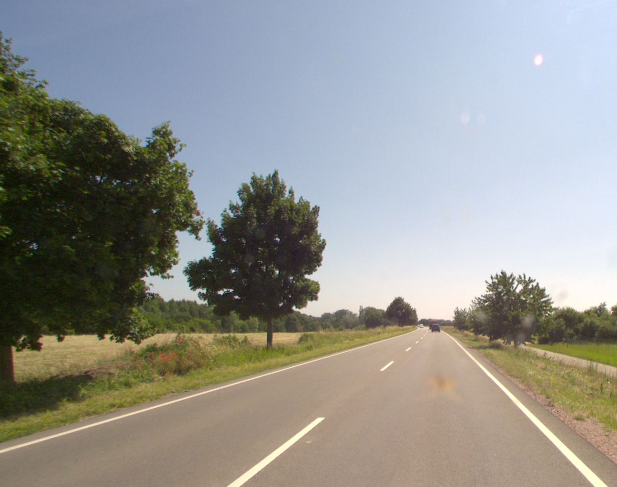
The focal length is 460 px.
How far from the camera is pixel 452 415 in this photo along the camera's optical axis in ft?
22.7

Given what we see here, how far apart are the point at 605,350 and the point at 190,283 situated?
3528 centimetres

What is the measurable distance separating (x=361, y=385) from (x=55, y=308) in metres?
6.34

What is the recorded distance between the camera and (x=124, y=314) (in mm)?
12553

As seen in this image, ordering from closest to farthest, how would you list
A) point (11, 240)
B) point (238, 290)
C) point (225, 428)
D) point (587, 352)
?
point (225, 428)
point (11, 240)
point (238, 290)
point (587, 352)

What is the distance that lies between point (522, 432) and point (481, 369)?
8919 millimetres

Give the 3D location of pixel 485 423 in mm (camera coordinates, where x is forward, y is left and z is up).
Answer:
(6209, -2622, -2660)

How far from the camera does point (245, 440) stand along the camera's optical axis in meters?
6.24

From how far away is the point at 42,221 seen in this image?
10183 mm

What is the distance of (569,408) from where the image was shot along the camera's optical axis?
695 centimetres

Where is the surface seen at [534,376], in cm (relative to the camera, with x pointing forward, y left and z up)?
(1242, -683, -390)

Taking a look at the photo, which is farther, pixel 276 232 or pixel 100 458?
pixel 276 232

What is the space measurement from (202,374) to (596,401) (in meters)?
11.4

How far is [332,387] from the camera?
1120cm

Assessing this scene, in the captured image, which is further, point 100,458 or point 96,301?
point 96,301

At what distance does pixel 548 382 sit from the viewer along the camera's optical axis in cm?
1059

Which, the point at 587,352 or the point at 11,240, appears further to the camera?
the point at 587,352

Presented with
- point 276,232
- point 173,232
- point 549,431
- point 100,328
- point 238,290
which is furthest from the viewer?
point 276,232

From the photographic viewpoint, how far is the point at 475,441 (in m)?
5.19

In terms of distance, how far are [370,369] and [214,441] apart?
9.78 m

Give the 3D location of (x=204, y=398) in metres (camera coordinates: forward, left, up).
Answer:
(10.44, 2.17, -3.35)

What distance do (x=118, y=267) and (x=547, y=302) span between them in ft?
82.5

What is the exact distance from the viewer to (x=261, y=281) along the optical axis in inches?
930
